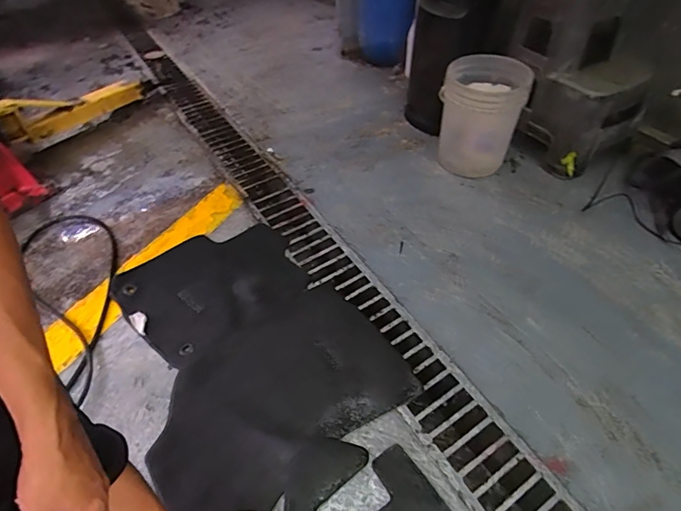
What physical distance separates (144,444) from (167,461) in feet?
0.384

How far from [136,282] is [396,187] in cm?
102.7

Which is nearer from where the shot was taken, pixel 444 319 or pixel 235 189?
pixel 444 319

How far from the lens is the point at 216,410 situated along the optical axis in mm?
1064

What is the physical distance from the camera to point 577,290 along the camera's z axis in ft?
4.363

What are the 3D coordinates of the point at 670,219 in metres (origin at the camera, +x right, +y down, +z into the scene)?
(1.170, -0.127, 1.474)

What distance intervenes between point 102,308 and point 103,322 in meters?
0.067

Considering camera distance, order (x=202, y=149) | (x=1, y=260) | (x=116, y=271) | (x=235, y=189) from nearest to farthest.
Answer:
(x=1, y=260)
(x=116, y=271)
(x=235, y=189)
(x=202, y=149)

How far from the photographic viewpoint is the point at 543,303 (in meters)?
1.301

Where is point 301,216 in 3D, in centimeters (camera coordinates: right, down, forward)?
(-14.9, -15.0, 159.3)

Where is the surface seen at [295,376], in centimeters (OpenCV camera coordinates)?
(-12.5, 33.1, 114.3)

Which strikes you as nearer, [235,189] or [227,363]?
[227,363]

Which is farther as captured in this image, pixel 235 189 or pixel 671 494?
pixel 235 189

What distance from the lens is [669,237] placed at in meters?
1.476

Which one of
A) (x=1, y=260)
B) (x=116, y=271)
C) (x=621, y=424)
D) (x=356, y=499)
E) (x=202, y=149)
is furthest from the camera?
(x=202, y=149)

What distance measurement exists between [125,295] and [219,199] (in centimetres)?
52.6

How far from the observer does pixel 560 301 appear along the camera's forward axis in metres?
1.301

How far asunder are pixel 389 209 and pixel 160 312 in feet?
2.930

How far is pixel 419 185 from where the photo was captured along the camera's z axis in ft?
5.671

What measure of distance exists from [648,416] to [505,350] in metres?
0.370

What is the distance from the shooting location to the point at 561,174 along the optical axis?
68.02 inches

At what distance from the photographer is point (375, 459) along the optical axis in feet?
3.307

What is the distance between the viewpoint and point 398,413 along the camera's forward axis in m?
1.078
